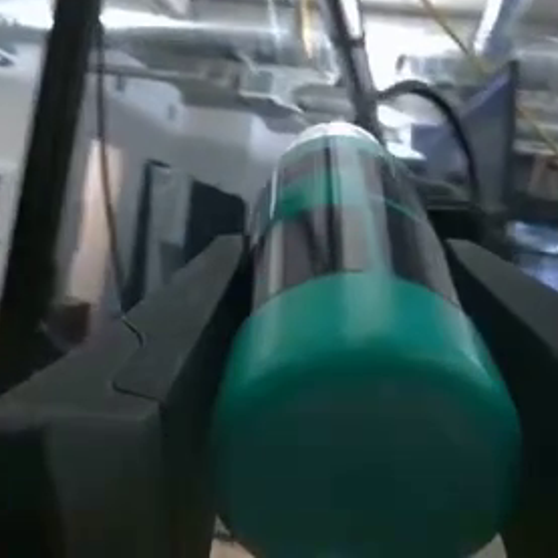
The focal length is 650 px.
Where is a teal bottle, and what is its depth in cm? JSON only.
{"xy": [367, 434], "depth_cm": 6.5}
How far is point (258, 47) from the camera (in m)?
4.519
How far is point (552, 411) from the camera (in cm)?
7.0
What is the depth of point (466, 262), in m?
0.094
